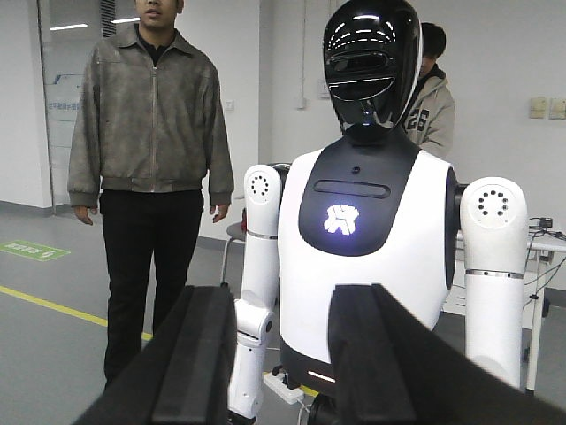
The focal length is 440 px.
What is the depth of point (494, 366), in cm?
63.5
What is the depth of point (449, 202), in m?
0.689
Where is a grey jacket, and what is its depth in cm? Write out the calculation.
Pixel: (151, 133)
Endpoints: (77, 117), (223, 115)
Size in the image = √((223 − 77)² + (117 − 115)²) = 146 px
Actual size ≈ 57.6 cm
Depth = focal length × actual size ÷ size in the image = 440 × 57.6 ÷ 146 = 173.6 cm
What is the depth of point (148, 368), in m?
0.083
